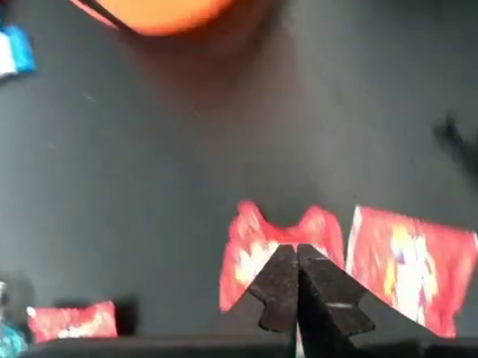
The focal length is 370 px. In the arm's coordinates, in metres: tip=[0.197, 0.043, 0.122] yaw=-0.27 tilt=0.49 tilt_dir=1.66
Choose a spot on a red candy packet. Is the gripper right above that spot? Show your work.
Red candy packet: pixel (54, 322)
Spot straight below the gripper: (315, 249)
Gap right in the image ≈ -0.174 m
Gap up in the image ≈ -0.050 m
Image right, in the arm's axes = (cos(yaw), sin(yaw)) = (cos(-0.27), sin(-0.27)) = (0.964, -0.267)
Image up, in the arm's axes = (-sin(yaw), cos(yaw)) = (0.267, 0.964)
Move = gap right × image right + gap up × image up = -0.174 × (0.964, -0.267) + (-0.050) × (0.267, 0.964) = (-0.181, -0.002) m
Goal = tip + move = (0.197, 0.043) + (-0.181, -0.002) = (0.016, 0.041) m
Length of the move = √((-0.181)² + (-0.002)²) = 0.181 m
Lined up (within 0.02 m)? 0.181 ≥ 0.02, so no
